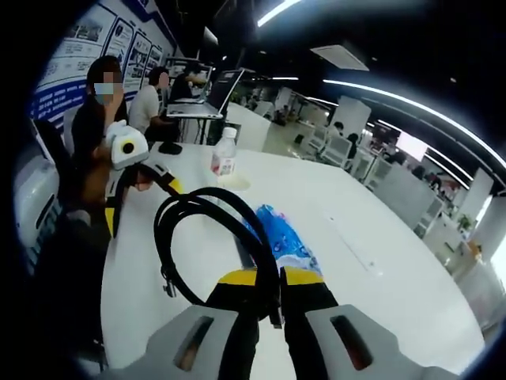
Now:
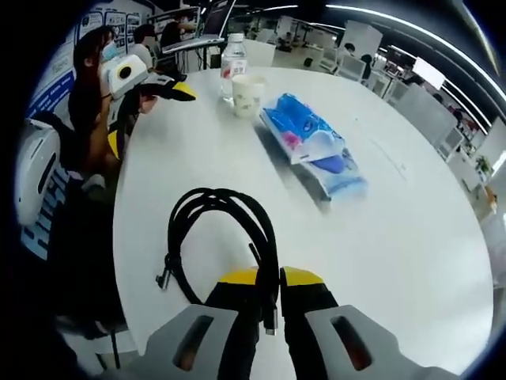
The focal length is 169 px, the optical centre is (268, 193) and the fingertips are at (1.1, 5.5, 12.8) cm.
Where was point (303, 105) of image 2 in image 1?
[279, 218]
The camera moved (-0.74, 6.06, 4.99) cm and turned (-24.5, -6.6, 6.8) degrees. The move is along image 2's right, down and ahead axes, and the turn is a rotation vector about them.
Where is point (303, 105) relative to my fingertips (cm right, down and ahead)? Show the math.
Same point in image 1: (279, 218)
Lens distortion: too large to triangulate
Estimated depth: about 24.0 cm
Right of the camera: about 5.6 cm
Down from the camera: about -14.1 cm
Offset = (right, down, depth) - fingertips = (5.6, -14.1, 24.0) - (1.1, 5.5, 12.8) = (4.5, -19.6, 11.2) cm
Would closing now pinch that exact spot? no
